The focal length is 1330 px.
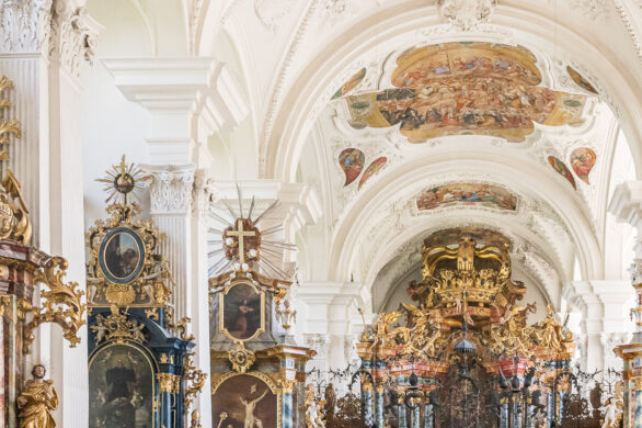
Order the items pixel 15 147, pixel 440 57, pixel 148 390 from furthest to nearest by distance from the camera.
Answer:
pixel 440 57, pixel 148 390, pixel 15 147

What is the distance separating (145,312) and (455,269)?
24.9 meters

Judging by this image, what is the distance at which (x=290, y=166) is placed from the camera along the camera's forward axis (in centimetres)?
2289

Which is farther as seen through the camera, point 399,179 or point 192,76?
point 399,179

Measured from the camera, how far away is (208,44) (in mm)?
17181

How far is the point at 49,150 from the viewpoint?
11.2 metres

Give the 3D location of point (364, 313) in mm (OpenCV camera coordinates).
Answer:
(1198, 2744, 36778)

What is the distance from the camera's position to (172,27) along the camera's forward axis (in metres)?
16.5

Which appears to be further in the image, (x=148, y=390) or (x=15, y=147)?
(x=148, y=390)

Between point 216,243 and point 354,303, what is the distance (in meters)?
10.1

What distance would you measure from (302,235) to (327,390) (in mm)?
6008

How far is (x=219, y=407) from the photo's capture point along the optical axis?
860 inches

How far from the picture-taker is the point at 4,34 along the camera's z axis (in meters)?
11.2

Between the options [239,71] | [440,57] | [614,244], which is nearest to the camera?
[239,71]

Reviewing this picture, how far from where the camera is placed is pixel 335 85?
896 inches

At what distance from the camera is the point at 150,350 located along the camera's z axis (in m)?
16.2

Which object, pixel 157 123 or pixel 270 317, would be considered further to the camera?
pixel 270 317

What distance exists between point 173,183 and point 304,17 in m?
5.23

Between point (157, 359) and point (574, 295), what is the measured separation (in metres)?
19.6

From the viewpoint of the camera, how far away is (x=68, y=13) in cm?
1147

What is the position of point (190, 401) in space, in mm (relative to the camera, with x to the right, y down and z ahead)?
(-1617, 2310, 16486)

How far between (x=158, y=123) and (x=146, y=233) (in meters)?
1.42

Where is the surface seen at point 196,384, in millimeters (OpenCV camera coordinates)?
(-1541, 2115, 16553)
